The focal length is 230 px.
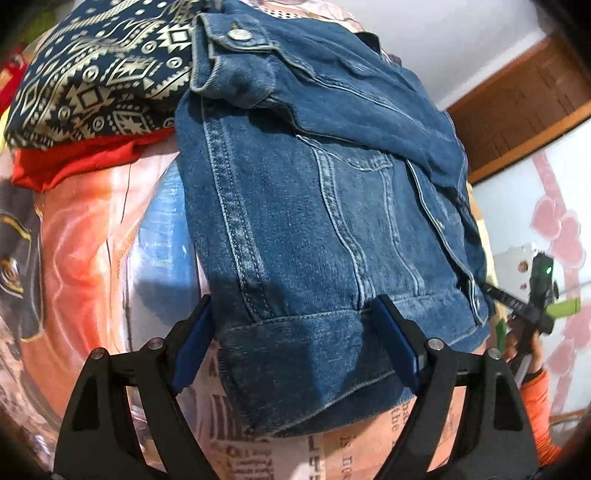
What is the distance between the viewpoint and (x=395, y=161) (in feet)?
0.689

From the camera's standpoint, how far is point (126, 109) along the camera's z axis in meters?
0.115

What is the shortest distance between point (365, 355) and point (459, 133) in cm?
220.6

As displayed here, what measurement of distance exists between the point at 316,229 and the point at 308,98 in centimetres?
11.3

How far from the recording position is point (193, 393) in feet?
0.296

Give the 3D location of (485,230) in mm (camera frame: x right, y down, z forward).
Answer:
(417, -19, 373)

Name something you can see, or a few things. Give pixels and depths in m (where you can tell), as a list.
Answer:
- denim jacket (314, 207): 0.131 m
- red cloth (74, 159)
- patterned navy cloth (96, 74)

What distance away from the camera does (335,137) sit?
0.167m

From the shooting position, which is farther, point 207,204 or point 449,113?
point 449,113

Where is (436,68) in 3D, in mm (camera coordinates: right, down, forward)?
(1113, -1362, 1154)

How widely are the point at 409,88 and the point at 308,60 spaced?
0.740ft

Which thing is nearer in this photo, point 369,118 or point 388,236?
point 388,236

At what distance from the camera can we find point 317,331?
9.8 centimetres

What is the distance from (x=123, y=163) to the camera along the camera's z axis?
0.154 metres

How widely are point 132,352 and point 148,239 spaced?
7.7 cm

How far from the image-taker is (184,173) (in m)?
0.116

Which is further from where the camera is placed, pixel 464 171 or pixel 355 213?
pixel 464 171

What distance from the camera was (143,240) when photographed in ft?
0.382
